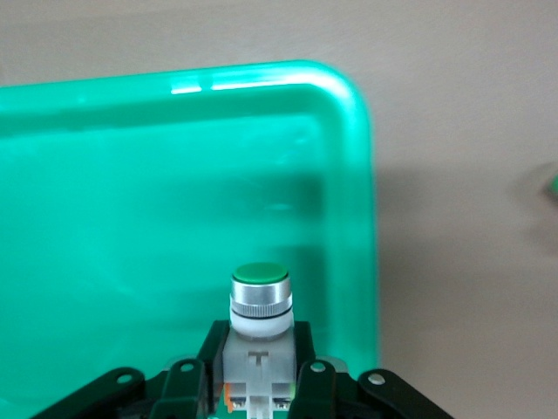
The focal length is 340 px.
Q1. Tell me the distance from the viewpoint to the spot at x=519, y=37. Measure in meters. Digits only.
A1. 0.188

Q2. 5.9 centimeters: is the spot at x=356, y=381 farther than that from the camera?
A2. yes

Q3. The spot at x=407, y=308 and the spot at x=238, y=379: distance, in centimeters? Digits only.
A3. 13.5

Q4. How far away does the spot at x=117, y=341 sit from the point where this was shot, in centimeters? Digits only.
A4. 23.7

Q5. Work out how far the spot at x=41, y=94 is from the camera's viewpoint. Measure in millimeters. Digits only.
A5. 185

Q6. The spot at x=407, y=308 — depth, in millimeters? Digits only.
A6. 225

